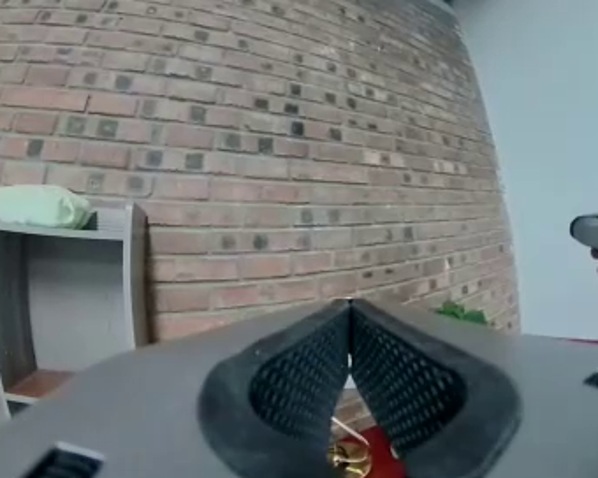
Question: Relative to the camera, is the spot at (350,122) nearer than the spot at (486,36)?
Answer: yes

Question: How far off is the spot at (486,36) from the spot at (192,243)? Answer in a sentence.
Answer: The spot at (486,36) lies at a distance from the spot at (192,243) of about 170.9 centimeters.

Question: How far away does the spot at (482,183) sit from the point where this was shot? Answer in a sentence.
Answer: The spot at (482,183) appears at a camera distance of 97.7 centimeters.

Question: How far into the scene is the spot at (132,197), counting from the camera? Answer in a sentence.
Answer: Along the camera's viewing axis, the spot at (132,197) is 53.3 centimeters out.

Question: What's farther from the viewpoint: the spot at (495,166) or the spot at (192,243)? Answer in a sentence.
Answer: Looking at the spot at (495,166) and the spot at (192,243), the one further back is the spot at (495,166).

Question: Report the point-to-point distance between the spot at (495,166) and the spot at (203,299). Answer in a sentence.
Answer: As the crow flies, the spot at (495,166) to the spot at (203,299) is 131.4 centimeters.

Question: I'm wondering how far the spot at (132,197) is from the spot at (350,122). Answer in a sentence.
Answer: The Euclidean distance from the spot at (350,122) to the spot at (132,197) measures 61.5 centimeters.

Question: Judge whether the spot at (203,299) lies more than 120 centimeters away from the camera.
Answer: no

